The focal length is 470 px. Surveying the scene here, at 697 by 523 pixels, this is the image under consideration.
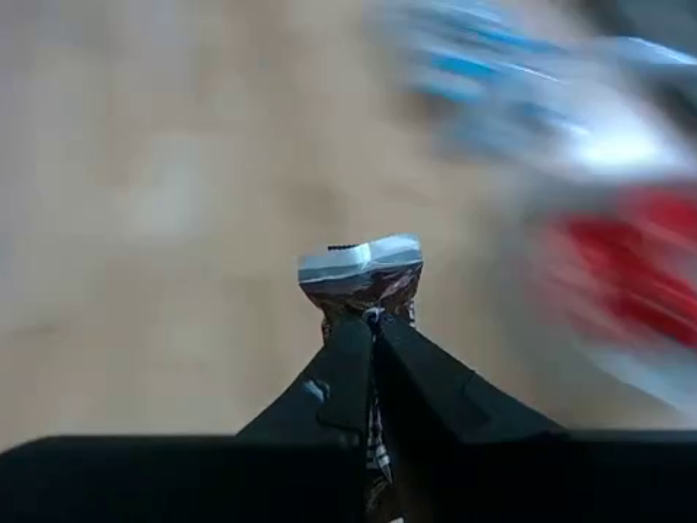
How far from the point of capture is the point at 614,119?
41.1cm

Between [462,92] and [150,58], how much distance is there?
254mm

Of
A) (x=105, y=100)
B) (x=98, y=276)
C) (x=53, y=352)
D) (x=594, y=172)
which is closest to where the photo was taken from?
(x=53, y=352)

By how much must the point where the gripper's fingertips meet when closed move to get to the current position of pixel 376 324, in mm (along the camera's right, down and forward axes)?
(-2, -4, -8)

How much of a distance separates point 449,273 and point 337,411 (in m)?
0.25

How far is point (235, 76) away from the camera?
0.38 m

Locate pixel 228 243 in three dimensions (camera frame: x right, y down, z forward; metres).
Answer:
(-0.074, -0.011, 0.292)

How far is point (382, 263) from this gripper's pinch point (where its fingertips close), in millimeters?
18

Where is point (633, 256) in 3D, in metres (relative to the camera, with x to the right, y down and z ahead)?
(0.174, -0.003, 0.291)

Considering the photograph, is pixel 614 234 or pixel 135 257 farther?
pixel 614 234

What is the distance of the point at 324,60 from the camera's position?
1.318 ft

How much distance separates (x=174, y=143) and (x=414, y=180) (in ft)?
0.56

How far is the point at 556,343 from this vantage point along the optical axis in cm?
27.9

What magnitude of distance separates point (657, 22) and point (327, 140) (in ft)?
1.36

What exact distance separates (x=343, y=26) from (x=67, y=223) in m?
0.29

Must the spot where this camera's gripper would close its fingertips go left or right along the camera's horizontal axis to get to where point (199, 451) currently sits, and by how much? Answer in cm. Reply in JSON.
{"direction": "left", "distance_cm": 1.9}

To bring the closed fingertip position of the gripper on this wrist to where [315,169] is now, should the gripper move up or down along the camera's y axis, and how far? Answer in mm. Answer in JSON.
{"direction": "up", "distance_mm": 83}

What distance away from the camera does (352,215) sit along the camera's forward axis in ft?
1.04

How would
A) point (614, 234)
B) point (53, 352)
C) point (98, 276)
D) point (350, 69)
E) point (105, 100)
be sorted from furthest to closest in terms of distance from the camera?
point (350, 69) → point (105, 100) → point (614, 234) → point (98, 276) → point (53, 352)

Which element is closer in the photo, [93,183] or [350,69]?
[93,183]

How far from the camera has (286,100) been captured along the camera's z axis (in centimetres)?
36.8

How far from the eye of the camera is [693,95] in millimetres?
441

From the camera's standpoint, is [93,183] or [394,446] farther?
[93,183]

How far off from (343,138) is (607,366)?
230mm

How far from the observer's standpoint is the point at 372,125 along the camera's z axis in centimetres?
36.5

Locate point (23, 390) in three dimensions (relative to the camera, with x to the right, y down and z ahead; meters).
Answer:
(-0.162, 0.064, 0.229)

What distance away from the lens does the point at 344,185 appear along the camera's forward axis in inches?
12.97
